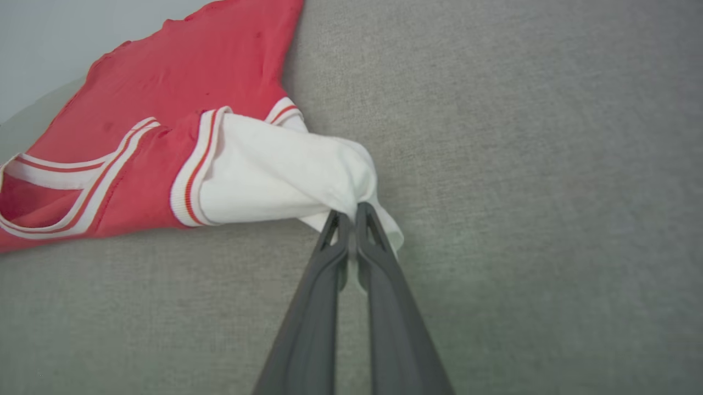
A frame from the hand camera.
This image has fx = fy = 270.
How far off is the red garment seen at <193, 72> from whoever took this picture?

Roughly 0.250 m

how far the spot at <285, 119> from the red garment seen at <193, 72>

Roughly 0.156 m

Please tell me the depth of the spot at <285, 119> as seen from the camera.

Roughly 0.164 m

